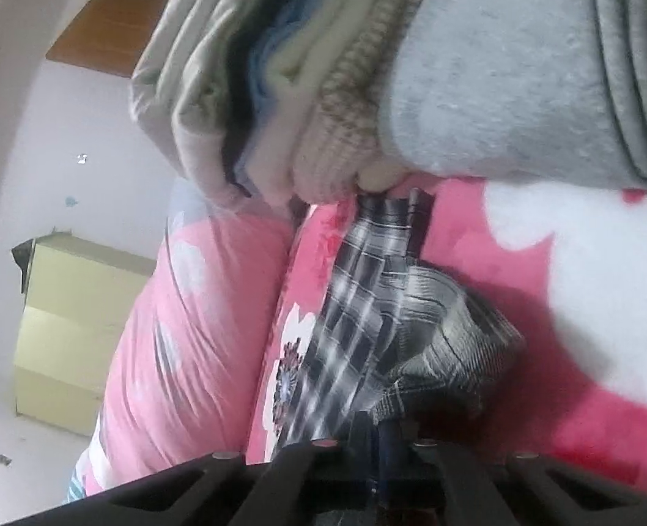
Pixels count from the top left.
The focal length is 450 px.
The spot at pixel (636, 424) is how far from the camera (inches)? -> 4.4
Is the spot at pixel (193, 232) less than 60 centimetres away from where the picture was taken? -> no
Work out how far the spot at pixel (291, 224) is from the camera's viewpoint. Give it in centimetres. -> 87.0
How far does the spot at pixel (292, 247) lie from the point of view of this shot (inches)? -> 34.1
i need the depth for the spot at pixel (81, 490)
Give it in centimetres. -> 84.9
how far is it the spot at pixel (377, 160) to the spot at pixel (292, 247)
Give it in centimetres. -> 51.0
